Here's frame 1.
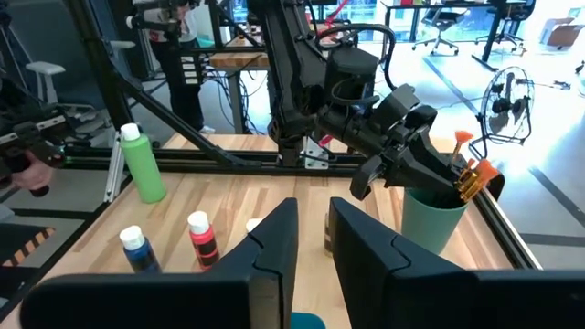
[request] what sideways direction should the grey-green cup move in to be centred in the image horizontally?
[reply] Left.
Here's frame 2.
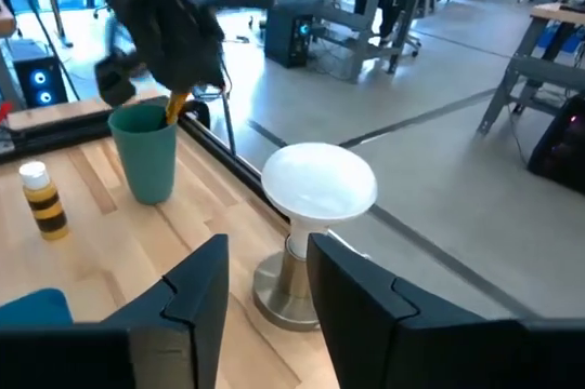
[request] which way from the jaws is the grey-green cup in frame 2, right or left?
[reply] Left.
